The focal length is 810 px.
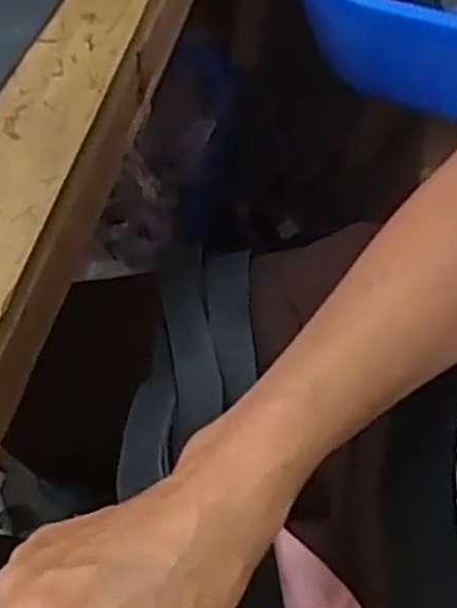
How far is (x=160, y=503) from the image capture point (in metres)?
0.28

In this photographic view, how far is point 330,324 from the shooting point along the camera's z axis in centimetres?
31.9

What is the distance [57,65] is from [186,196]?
61.5cm

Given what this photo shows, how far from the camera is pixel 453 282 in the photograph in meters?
0.32

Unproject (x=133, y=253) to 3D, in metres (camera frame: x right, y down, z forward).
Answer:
(-0.115, -0.061, 0.975)

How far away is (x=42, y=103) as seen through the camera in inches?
15.80

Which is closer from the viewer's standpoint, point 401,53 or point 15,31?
point 15,31

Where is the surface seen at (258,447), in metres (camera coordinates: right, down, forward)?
(0.011, 0.051, 0.283)

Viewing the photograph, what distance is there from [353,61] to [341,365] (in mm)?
369

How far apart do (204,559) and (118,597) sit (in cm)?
3.1

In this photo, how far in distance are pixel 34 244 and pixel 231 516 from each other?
0.17 metres

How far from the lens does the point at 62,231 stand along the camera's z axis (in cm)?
40.0

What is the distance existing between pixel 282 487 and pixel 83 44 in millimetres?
259

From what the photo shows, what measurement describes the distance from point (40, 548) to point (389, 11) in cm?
38.3

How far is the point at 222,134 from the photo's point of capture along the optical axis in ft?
3.77

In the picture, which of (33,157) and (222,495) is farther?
(33,157)

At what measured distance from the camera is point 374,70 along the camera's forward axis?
60.5 cm

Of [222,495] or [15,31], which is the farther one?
[15,31]

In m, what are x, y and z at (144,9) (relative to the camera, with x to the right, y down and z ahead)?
(-0.045, -0.154, 0.430)

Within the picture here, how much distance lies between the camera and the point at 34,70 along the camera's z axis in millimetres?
408

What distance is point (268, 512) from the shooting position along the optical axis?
0.28m

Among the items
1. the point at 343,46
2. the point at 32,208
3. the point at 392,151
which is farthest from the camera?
the point at 392,151

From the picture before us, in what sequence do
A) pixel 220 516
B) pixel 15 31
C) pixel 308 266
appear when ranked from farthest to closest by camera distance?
1. pixel 308 266
2. pixel 15 31
3. pixel 220 516
